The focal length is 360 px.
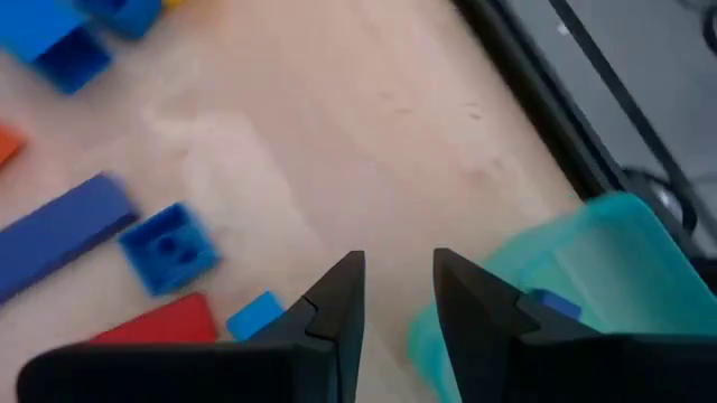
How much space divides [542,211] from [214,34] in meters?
0.224

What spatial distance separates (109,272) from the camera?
0.176 m

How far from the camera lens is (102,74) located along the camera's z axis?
0.193 metres

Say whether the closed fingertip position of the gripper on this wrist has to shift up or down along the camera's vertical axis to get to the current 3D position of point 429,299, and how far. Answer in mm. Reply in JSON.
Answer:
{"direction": "down", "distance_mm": 35}

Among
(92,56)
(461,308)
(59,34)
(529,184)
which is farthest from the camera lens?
(529,184)

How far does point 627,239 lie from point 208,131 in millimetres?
224

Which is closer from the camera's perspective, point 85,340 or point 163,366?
point 163,366

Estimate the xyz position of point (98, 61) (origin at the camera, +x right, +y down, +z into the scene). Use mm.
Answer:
(-138, -75, 189)

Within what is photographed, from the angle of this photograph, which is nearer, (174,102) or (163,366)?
(163,366)

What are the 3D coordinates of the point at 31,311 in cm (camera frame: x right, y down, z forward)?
(-15.2, 5.0, 16.7)

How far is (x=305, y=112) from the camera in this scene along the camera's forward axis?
0.210 metres

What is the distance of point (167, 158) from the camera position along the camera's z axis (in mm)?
191

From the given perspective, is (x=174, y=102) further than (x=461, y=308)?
Yes

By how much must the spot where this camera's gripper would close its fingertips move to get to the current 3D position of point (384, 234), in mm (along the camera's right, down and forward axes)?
(3, -1, 96)

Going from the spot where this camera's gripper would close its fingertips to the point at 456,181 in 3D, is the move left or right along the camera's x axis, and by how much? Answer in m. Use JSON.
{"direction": "right", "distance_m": 0.047}

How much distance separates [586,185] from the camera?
226 millimetres

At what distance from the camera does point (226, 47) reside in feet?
0.684

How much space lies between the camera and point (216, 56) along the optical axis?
0.677 ft

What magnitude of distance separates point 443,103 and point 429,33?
49 millimetres

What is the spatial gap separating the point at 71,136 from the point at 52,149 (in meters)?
0.011

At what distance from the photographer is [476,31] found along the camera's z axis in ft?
0.790

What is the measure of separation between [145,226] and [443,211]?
15.4 centimetres

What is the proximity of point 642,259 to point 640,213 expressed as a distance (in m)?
0.031

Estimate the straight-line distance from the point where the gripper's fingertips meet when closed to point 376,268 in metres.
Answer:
0.093

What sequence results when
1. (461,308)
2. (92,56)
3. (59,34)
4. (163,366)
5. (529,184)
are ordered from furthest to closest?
(529,184) → (92,56) → (59,34) → (461,308) → (163,366)

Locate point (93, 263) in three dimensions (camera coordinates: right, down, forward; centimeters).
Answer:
(-13.0, 2.9, 17.5)

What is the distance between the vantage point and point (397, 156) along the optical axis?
0.215m
